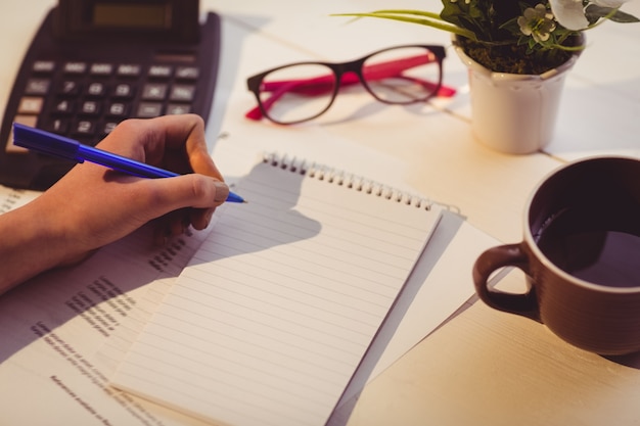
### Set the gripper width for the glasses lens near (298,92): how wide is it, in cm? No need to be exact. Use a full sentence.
A grasp on the glasses lens near (298,92) requires a jaw opening of about 5 centimetres.

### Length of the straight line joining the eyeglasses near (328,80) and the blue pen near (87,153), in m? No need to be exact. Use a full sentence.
Between the eyeglasses near (328,80) and the blue pen near (87,153), the distance is 0.21 metres.

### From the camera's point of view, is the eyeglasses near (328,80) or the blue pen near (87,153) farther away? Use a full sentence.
For the blue pen near (87,153) versus the eyeglasses near (328,80), the deeper object is the eyeglasses.

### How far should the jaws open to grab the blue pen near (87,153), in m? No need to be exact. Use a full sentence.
Width-wise, the blue pen near (87,153) comes in at 0.01 metres.

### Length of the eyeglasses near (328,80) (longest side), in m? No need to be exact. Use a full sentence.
From one end to the other, the eyeglasses near (328,80) is roughly 0.13 metres.

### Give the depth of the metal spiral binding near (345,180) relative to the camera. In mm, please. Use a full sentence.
Seen from the camera, the metal spiral binding near (345,180) lies at a depth of 695 millimetres.

